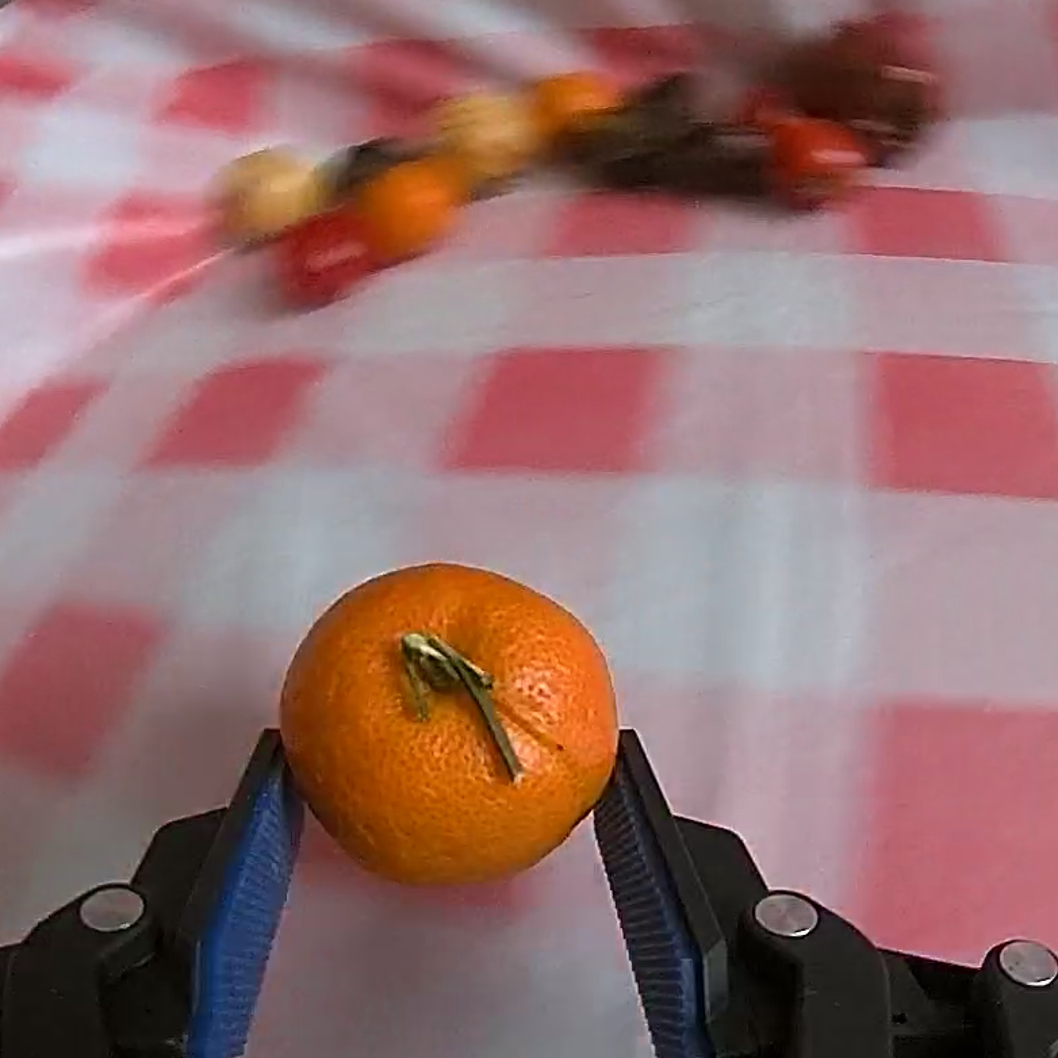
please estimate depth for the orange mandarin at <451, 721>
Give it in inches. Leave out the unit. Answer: 4.2
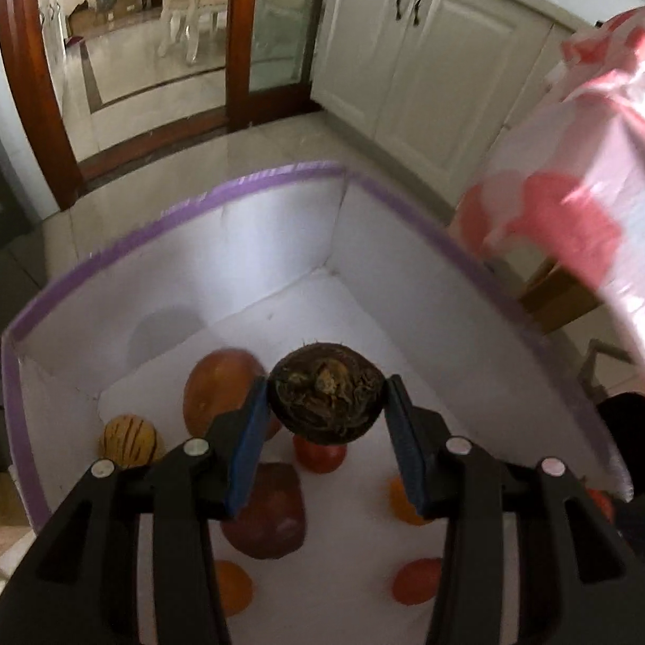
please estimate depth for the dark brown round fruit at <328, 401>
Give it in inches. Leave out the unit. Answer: 4.1
